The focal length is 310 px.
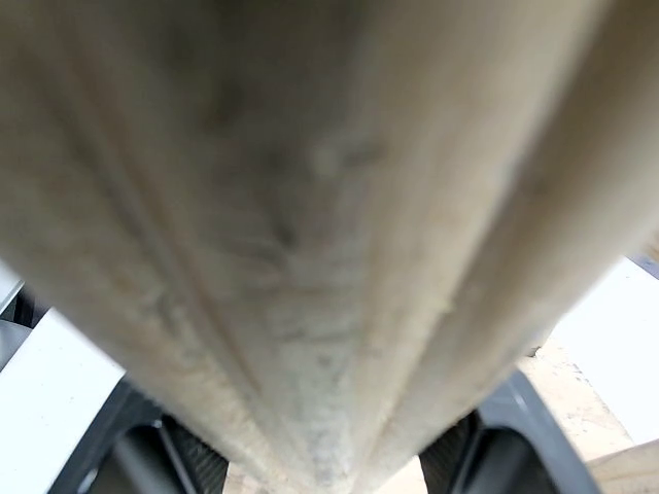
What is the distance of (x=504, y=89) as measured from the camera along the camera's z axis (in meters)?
0.11
